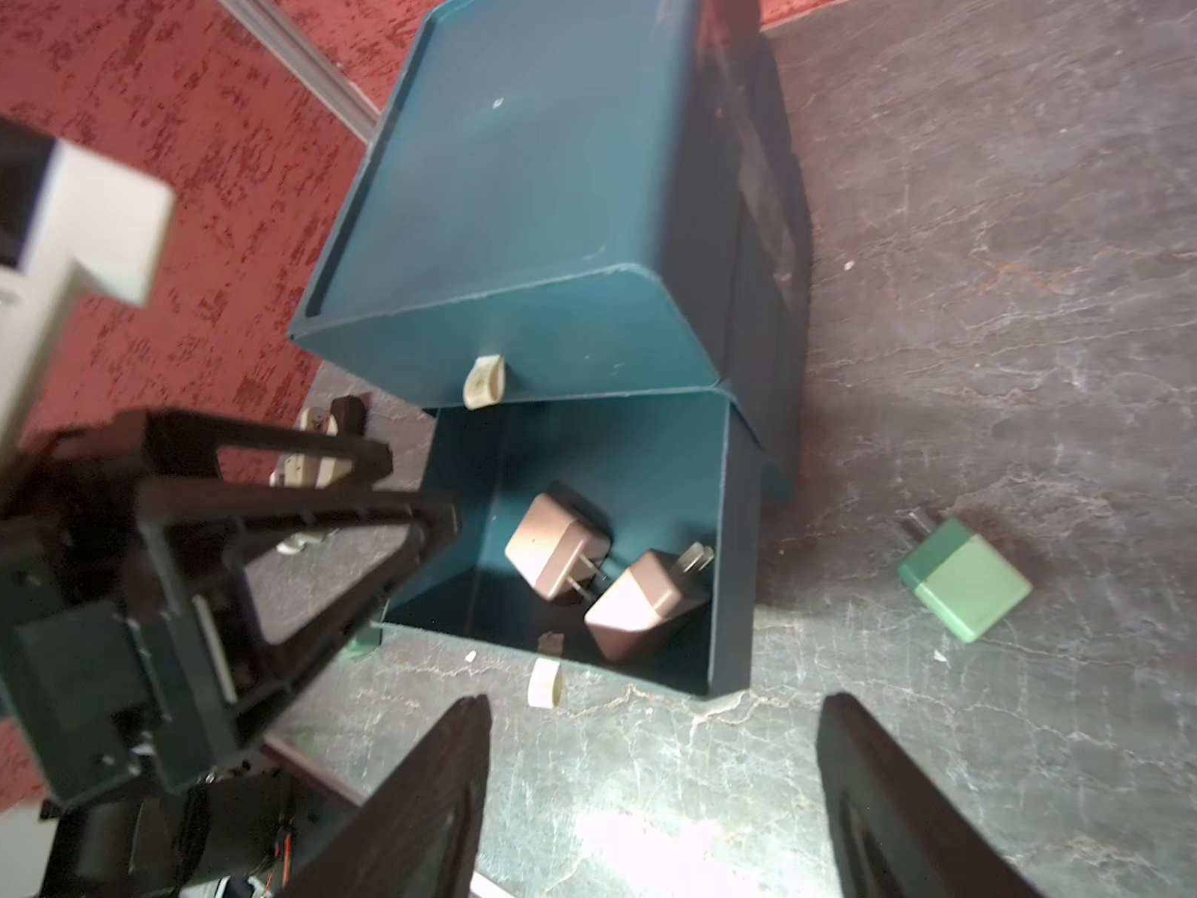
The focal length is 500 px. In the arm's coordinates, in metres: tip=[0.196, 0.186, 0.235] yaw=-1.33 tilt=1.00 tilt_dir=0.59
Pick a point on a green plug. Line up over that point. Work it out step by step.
Green plug: pixel (956, 572)
Going straight down, the gripper lands at: (838, 713)
Error right in the picture ≈ 0.069 m
Error up in the picture ≈ 0.060 m
Picture right, in the arm's axes = (cos(yaw), sin(yaw)) = (cos(-1.33), sin(-1.33)) = (0.238, -0.971)
Picture up, in the arm's axes = (-sin(yaw), cos(yaw)) = (0.971, 0.238)
Move = error right × picture right + error up × picture up = 0.069 × (0.238, -0.971) + 0.060 × (0.971, 0.238) = (0.075, -0.053) m
New position = tip + move = (0.196, 0.186) + (0.075, -0.053) = (0.271, 0.133) m
Distance to move = √(0.075² + (-0.053)²) = 0.092 m
Lined up before moving (within 0.02 m)? 0.092 ≥ 0.02, so no
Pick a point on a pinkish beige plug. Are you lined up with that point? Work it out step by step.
Pinkish beige plug: pixel (557, 550)
Going straight down, the gripper lands at: (838, 713)
Error right in the picture ≈ -0.115 m
Error up in the picture ≈ 0.070 m
Picture right, in the arm's axes = (cos(yaw), sin(yaw)) = (cos(-1.33), sin(-1.33)) = (0.238, -0.971)
Picture up, in the arm's axes = (-sin(yaw), cos(yaw)) = (0.971, 0.238)
Move = error right × picture right + error up × picture up = -0.115 × (0.238, -0.971) + 0.070 × (0.971, 0.238) = (0.041, 0.128) m
New position = tip + move = (0.196, 0.186) + (0.041, 0.128) = (0.237, 0.314) m
Distance to move = √(0.041² + 0.128²) = 0.134 m
Lined up (within 0.02 m)? 0.134 ≥ 0.02, so no
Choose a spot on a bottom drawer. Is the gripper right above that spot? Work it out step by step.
Bottom drawer: pixel (662, 459)
Going straight down, the gripper lands at: (838, 713)
Error right in the picture ≈ -0.065 m
Error up in the picture ≈ 0.120 m
Picture right, in the arm's axes = (cos(yaw), sin(yaw)) = (cos(-1.33), sin(-1.33)) = (0.238, -0.971)
Picture up, in the arm's axes = (-sin(yaw), cos(yaw)) = (0.971, 0.238)
Move = error right × picture right + error up × picture up = -0.065 × (0.238, -0.971) + 0.120 × (0.971, 0.238) = (0.101, 0.092) m
New position = tip + move = (0.196, 0.186) + (0.101, 0.092) = (0.297, 0.278) m
Distance to move = √(0.101² + 0.092²) = 0.137 m
Lined up (within 0.02 m)? 0.137 ≥ 0.02, so no
